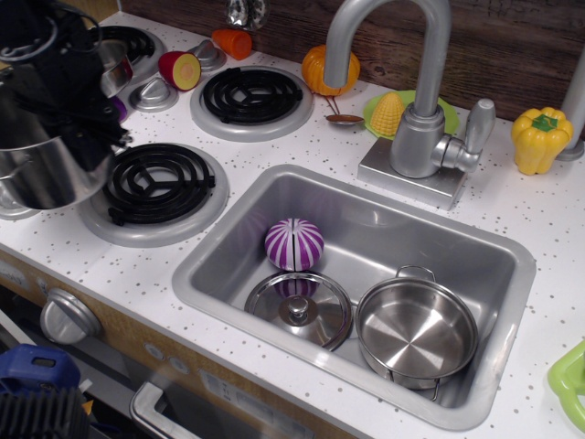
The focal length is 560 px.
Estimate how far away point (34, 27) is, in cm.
31.5
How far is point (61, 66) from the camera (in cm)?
34.5
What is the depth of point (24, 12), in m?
0.307
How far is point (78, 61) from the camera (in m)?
0.356
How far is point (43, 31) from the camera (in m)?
0.324
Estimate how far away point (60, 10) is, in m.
0.344
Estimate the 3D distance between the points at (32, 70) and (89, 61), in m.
0.040
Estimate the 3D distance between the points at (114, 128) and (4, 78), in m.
0.092
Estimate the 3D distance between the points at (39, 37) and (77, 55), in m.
0.033
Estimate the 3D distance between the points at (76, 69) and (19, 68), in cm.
3.3
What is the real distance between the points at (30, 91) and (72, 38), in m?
0.047
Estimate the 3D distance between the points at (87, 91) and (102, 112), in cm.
2.6
